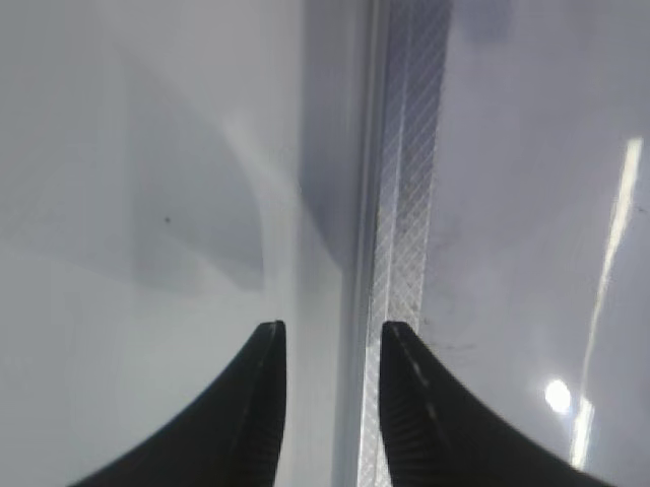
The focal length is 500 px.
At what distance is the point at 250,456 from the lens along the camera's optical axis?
7.2 centimetres

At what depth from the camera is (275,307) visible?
144 millimetres

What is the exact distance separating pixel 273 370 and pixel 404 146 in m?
0.07

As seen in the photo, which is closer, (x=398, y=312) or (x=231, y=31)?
(x=231, y=31)

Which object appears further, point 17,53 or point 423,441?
point 17,53

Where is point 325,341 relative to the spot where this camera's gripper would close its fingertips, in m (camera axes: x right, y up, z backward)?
(-0.003, 0.001, -0.031)

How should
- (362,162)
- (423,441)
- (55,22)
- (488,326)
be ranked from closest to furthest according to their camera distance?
(423,441), (55,22), (362,162), (488,326)

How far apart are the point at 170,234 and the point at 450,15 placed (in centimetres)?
9.3

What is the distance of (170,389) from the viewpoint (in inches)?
5.70

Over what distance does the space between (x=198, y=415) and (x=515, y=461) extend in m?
0.05

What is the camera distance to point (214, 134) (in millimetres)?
127

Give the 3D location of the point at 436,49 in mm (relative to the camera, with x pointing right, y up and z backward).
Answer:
(29, 47, -132)

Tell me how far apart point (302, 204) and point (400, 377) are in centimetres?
5.9

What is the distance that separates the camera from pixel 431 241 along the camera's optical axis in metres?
0.15

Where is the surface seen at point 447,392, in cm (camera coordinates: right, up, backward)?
(2.1, -2.8, -8.6)

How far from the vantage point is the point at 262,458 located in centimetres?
8.4

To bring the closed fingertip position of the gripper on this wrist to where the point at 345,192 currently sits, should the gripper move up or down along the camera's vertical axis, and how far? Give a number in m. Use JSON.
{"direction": "up", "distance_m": 0.045}

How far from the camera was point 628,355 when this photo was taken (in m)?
0.18

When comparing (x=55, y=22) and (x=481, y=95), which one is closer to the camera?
(x=55, y=22)

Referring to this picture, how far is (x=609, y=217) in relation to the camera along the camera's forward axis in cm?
15.8

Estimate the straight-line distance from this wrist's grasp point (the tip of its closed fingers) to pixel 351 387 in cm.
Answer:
4.0

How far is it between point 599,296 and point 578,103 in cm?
6.5

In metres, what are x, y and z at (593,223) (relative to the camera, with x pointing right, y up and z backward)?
(0.084, 0.001, -0.158)

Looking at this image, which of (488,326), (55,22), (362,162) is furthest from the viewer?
(488,326)

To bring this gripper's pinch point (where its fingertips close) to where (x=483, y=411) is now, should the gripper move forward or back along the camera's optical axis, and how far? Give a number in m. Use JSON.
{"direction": "back", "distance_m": 0.039}

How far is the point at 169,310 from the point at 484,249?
9.4 centimetres

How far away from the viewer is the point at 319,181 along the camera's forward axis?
0.14 m
